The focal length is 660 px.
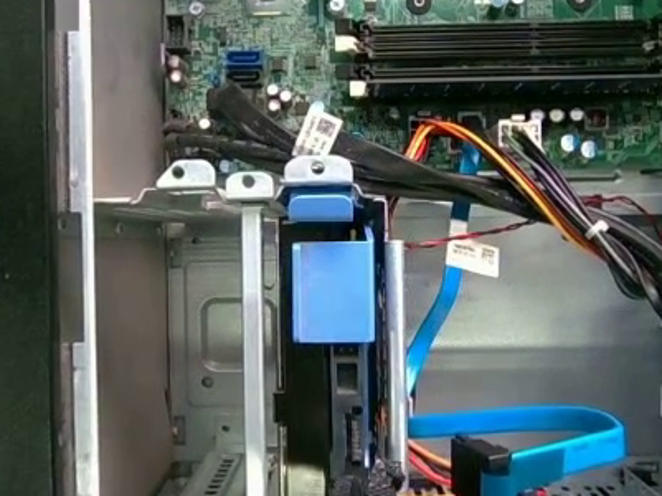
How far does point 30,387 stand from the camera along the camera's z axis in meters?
0.15

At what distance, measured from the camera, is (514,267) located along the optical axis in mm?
324

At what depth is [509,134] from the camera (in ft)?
0.92

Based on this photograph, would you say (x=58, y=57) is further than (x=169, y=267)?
No

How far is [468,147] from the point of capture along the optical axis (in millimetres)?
274

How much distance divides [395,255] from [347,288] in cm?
1.9

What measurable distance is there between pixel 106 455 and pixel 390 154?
0.472 feet

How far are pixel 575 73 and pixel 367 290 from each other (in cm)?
18.8

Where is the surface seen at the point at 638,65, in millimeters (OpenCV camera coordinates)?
(139, -82, 296)

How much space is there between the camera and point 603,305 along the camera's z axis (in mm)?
323

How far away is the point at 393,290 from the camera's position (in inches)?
7.00

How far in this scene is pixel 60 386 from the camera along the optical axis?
155 mm

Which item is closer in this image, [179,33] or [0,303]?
[0,303]

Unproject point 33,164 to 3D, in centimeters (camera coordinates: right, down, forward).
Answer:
(-6.9, -1.9, 15.1)

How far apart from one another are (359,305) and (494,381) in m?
0.18

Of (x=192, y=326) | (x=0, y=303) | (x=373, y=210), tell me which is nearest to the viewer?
(x=0, y=303)

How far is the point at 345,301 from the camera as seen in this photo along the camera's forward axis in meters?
0.17

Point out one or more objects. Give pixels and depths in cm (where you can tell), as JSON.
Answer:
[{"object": "disk", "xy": [331, 293], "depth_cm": 16.7}, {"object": "blue data cable", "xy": [522, 429]}]
